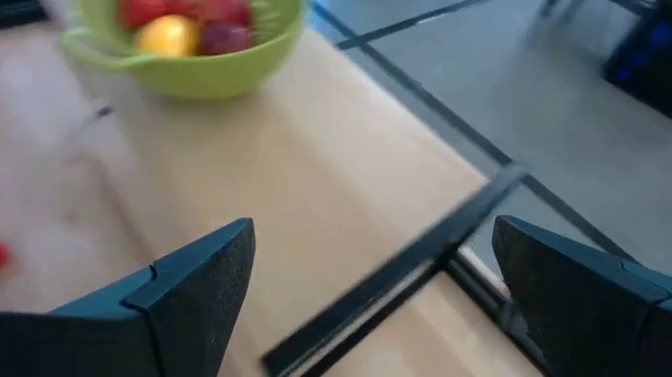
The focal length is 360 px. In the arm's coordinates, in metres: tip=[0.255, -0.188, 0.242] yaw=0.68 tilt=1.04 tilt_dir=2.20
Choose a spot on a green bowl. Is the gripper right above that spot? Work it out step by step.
Green bowl: at (219, 77)
Spot straight below the gripper: (356, 315)
Gap right in the image ≈ -0.087 m
Gap up in the image ≈ 0.132 m
Image right, in the arm's axes = (cos(yaw), sin(yaw)) = (cos(0.68), sin(0.68)) = (0.778, 0.629)
Image up, in the arm's axes = (-sin(yaw), cos(yaw)) = (-0.629, 0.778)
Move = gap right * image right + gap up * image up = -0.087 * (0.778, 0.629) + 0.132 * (-0.629, 0.778) = (-0.151, 0.048) m
New position = tip + move = (0.255, -0.188) + (-0.151, 0.048) = (0.104, -0.140) m
Distance to move = sqrt((-0.151)^2 + 0.048^2) = 0.158 m
Lined up (within 0.02 m)? 0.158 >= 0.02, so no
